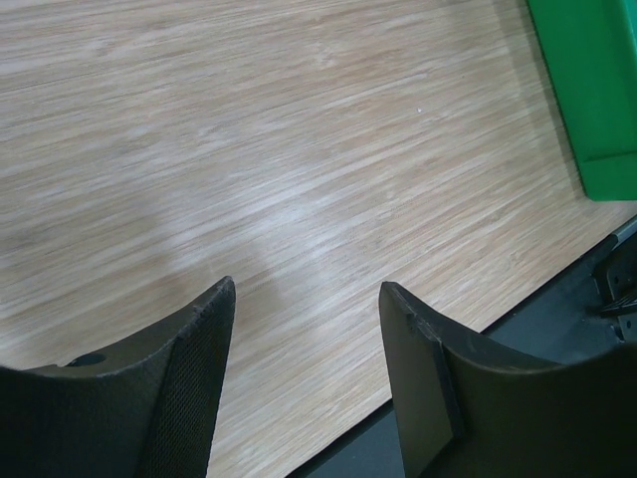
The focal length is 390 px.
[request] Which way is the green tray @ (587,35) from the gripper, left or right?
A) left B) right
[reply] B
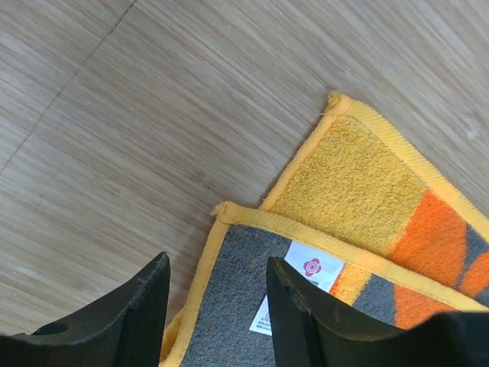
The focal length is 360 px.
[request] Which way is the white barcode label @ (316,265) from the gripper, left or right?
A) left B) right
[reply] B
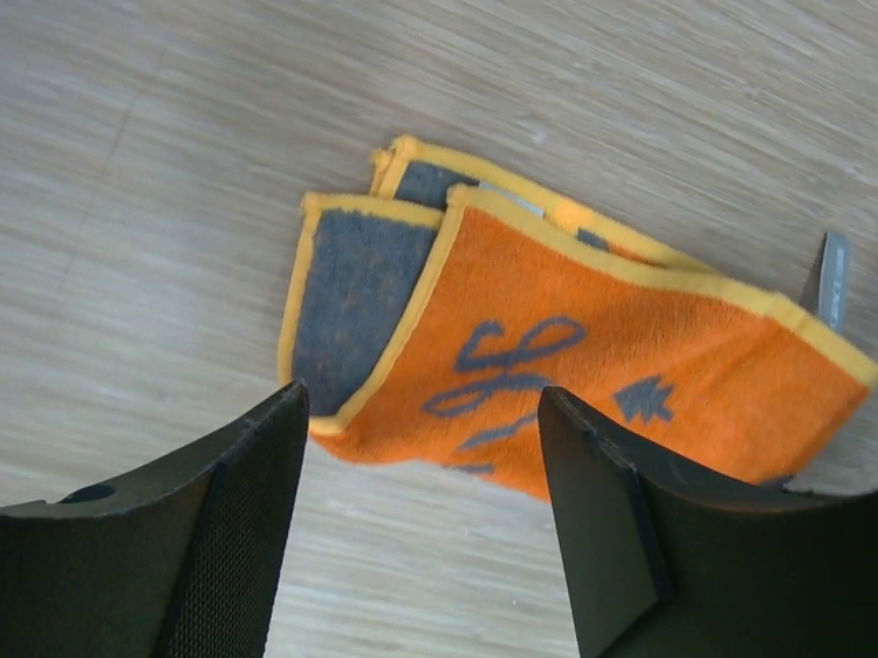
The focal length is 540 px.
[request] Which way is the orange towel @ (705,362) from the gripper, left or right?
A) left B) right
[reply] B
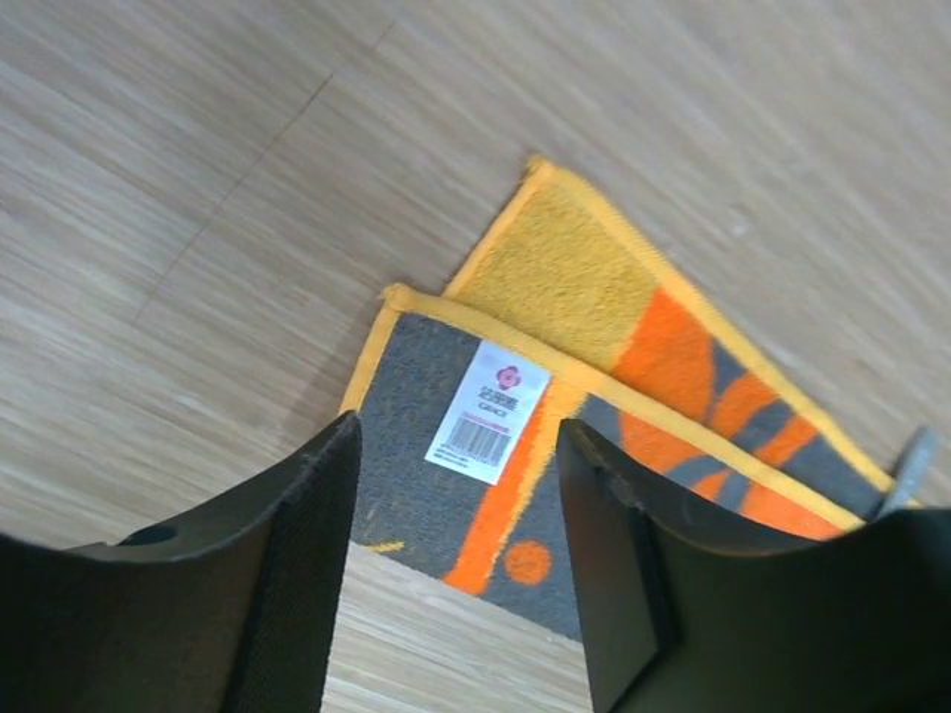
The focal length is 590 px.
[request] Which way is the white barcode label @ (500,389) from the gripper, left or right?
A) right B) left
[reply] A
